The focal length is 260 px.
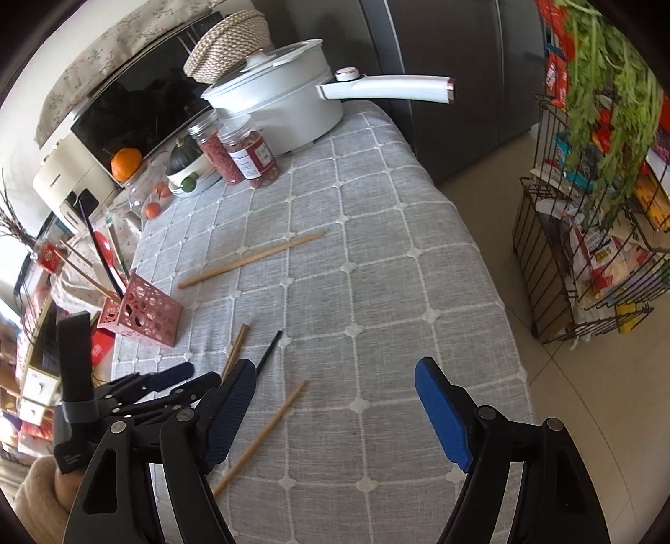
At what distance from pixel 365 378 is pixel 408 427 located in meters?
0.056

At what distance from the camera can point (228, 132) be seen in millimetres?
291

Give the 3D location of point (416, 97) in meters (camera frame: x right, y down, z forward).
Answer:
(0.108, -0.270, 0.265)

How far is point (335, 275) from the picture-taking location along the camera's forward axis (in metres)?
0.270

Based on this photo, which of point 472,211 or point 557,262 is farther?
point 472,211

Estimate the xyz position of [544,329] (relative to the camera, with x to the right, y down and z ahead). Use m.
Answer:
(0.389, 0.066, 0.366)

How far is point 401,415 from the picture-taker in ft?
0.613

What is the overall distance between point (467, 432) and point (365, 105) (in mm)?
559

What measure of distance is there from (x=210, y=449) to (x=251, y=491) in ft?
0.639

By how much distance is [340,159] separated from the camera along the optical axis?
0.359 metres

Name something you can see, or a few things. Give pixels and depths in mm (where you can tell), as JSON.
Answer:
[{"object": "black chopstick", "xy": [268, 351], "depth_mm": 251}, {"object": "single wooden chopstick", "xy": [264, 434], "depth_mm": 208}, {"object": "pink perforated utensil basket", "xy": [147, 311], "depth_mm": 262}, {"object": "wire rack", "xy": [593, 251]}, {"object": "white pot", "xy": [284, 105], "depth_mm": 313}]

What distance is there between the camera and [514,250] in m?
0.509

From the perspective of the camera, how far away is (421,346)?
0.209 metres

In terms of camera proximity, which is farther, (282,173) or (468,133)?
(468,133)

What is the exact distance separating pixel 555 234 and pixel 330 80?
0.441 meters

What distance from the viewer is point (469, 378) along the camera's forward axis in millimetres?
181

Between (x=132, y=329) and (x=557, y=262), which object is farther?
(x=557, y=262)

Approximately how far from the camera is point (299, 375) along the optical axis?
0.760 feet
